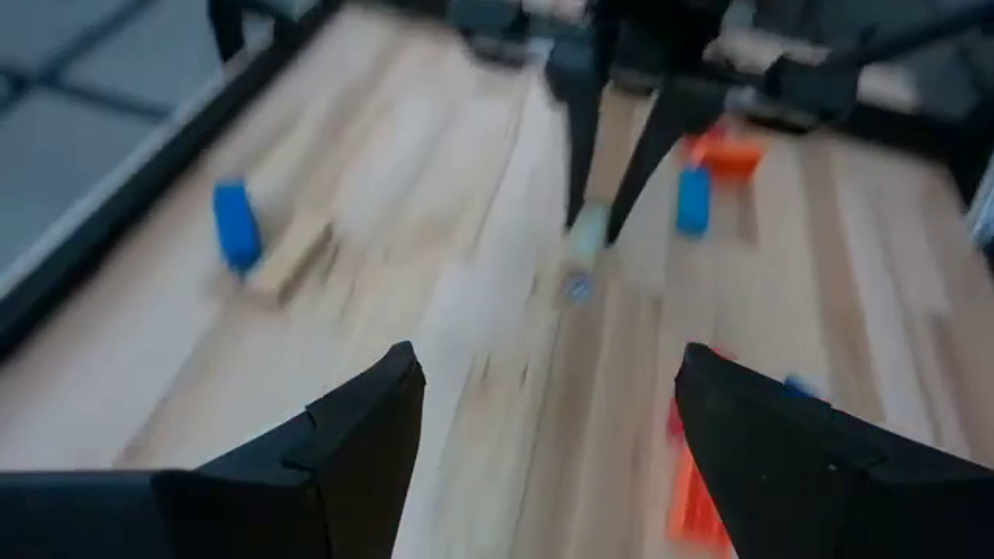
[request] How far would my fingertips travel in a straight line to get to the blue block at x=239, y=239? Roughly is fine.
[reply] about 31 cm
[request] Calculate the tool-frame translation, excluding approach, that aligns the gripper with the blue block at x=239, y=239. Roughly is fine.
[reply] left by 19 cm and down by 3 cm
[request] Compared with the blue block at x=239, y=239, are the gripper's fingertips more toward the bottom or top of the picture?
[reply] bottom
